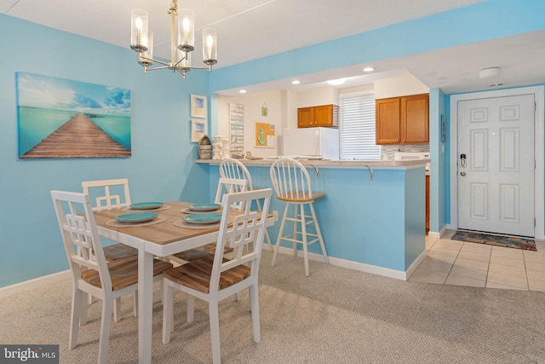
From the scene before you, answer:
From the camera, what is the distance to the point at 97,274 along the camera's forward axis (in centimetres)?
177

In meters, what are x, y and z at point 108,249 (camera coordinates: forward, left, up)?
(2.21, 1.12, -0.46)

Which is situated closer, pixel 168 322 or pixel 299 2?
pixel 168 322

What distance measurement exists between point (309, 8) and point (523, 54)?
196 cm

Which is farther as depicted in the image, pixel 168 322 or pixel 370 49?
pixel 370 49

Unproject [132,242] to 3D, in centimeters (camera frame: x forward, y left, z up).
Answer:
(163, 70, -30)

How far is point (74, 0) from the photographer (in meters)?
2.39

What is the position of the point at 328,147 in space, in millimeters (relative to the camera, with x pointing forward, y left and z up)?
(5703, -981, 614)

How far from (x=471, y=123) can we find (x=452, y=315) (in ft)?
10.9

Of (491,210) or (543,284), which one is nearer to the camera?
(543,284)

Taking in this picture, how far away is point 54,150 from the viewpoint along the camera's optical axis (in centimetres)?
290

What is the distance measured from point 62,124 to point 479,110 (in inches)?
198

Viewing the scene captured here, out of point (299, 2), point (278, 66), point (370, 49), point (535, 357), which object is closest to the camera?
point (535, 357)

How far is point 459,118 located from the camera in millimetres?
4637

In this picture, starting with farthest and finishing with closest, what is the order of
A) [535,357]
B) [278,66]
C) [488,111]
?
[488,111] → [278,66] → [535,357]

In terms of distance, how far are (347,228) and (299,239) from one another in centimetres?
61

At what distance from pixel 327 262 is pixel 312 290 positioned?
2.27 feet

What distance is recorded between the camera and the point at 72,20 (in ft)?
8.91

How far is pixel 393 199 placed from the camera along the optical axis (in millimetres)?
2869

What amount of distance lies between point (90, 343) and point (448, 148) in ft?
15.8

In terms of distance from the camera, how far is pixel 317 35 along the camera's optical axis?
3.09m

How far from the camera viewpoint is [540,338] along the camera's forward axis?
1.93 metres

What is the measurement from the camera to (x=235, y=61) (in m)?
3.93
